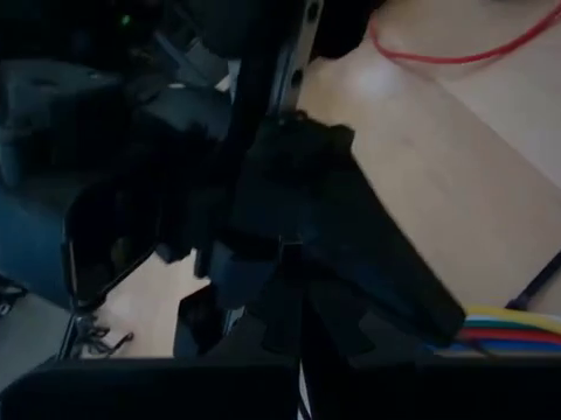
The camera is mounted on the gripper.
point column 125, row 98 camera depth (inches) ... 5
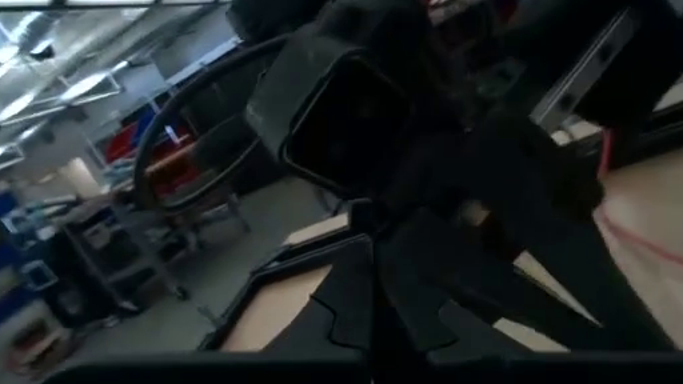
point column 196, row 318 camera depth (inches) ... 109
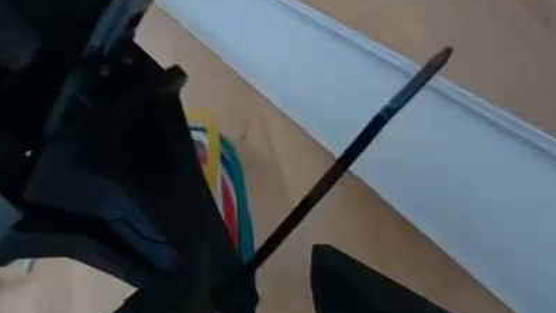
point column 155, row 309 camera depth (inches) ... 3
